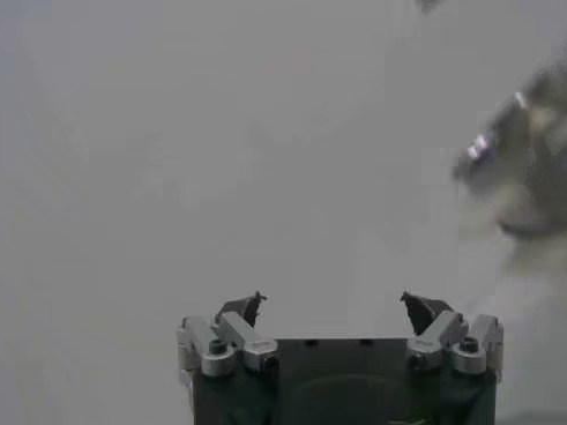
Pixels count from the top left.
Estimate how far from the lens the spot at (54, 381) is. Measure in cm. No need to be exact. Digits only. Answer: 65
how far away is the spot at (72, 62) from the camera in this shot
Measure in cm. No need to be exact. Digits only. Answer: 65
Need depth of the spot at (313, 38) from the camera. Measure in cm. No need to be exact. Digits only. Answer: 66
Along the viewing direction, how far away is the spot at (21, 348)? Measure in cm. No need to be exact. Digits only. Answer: 66
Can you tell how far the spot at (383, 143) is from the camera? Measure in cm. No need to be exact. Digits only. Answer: 63
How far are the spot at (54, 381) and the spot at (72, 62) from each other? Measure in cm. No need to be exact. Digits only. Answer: 53
